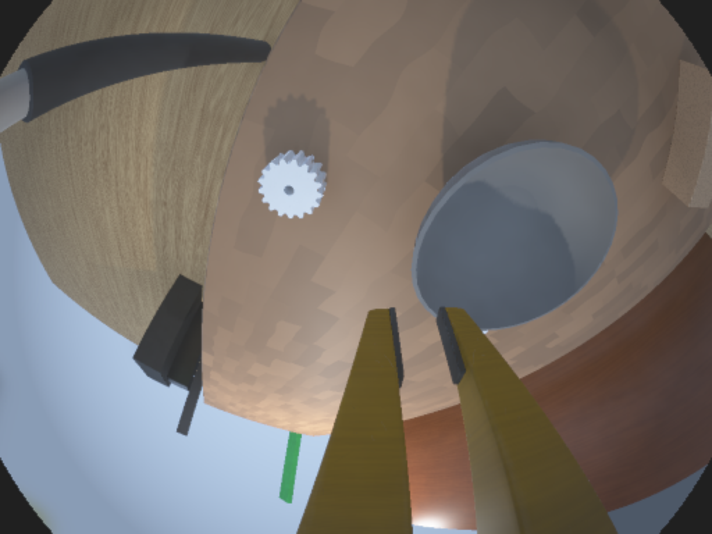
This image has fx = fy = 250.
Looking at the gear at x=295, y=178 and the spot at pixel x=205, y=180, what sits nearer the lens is the gear at x=295, y=178.
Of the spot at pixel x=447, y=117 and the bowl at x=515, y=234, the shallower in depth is the spot at pixel x=447, y=117.
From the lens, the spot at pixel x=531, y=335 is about 29 cm away.
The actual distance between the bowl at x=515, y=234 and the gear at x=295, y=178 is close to 18 cm.
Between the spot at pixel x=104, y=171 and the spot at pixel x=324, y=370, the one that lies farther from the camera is the spot at pixel x=104, y=171.
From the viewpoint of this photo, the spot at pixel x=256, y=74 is 69 cm away.
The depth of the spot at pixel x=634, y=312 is 33 cm.
